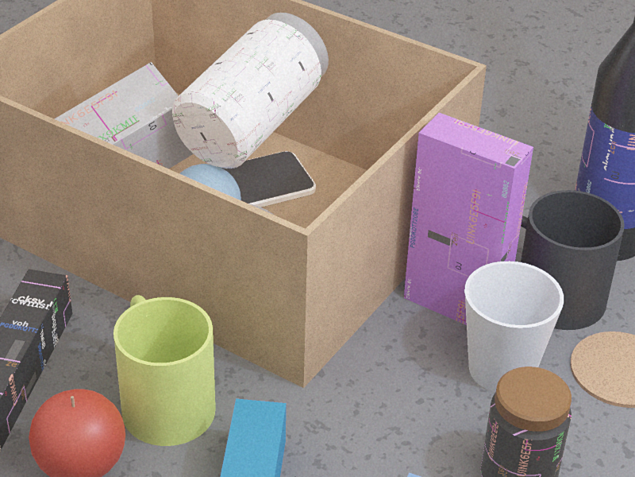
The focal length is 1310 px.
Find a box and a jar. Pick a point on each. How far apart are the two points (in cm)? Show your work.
Box: pixel (462, 210), depth ≈ 112.1 cm
Jar: pixel (250, 90), depth ≈ 116.3 cm
Difference across the image ≈ 21.2 cm
Depth difference = 116.3 − 112.1 = 4.2 cm
Total distance = √(difference across the image² + depth difference²) = √(21.2² + 4.2²) = 21.6 cm
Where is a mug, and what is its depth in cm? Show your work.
Location: (571, 264)
Opposite edges: (522, 249), (613, 270)
Size in the image = √((613 − 522)² + (270 − 249)²) = 93 px
Physical size ≈ 8.2 cm
Depth = focal length × physical size ÷ size in the image = 1310 × 8.2 ÷ 93 = 115.5 cm
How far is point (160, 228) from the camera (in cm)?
112.1
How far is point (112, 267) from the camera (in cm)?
119.4
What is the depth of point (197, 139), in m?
1.185
